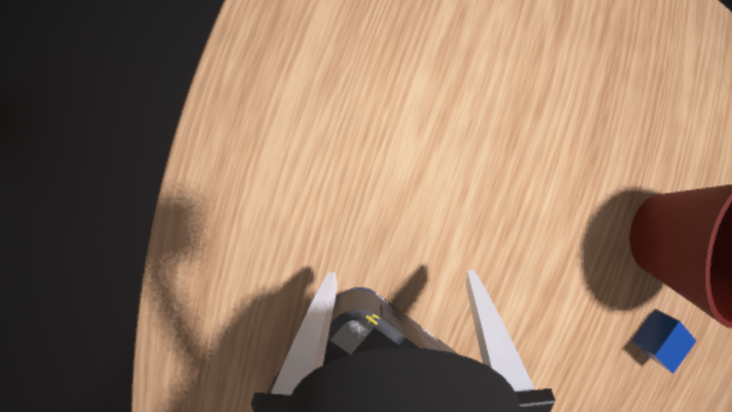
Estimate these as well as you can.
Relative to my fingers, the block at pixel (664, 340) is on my right.
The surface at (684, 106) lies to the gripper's right.
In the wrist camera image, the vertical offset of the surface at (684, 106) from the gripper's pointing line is 7.4 centimeters up.
